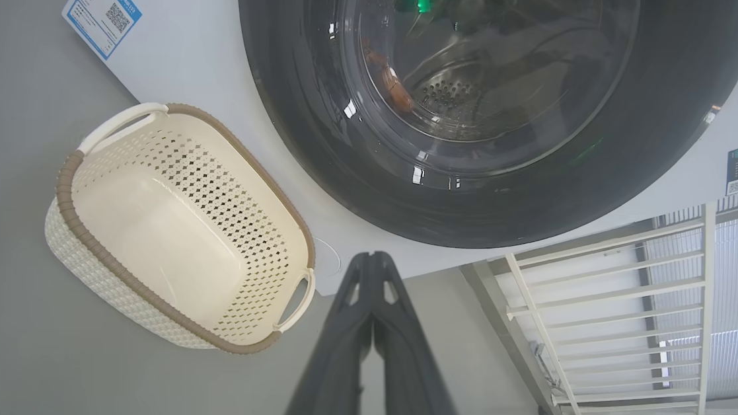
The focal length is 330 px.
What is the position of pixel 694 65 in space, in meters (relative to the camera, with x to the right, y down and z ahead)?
(0.282, -0.123, 0.253)

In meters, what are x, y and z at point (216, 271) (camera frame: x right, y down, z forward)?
(-0.234, 0.100, 0.503)

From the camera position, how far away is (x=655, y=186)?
0.356 metres

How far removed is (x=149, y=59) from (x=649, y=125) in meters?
0.568

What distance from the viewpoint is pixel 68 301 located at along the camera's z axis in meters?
0.340

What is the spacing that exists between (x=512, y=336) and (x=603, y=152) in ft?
5.116

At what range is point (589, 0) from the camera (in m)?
0.281

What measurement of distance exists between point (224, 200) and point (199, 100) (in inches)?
5.72

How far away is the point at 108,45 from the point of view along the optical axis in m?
0.404

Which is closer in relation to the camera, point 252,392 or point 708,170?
point 708,170

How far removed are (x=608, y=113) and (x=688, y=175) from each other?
13.2 centimetres

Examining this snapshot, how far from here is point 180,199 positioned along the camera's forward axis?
1.597ft

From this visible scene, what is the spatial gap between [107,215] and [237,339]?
0.739ft

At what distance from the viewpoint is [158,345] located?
15.58 inches

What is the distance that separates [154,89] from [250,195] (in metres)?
0.187

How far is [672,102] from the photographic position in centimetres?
27.5

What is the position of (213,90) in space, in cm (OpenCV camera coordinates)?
(-19.6, -14.9, 41.0)

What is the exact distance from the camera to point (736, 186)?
32.5cm

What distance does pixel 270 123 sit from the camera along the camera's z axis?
1.381ft

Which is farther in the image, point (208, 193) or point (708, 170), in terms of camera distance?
point (208, 193)
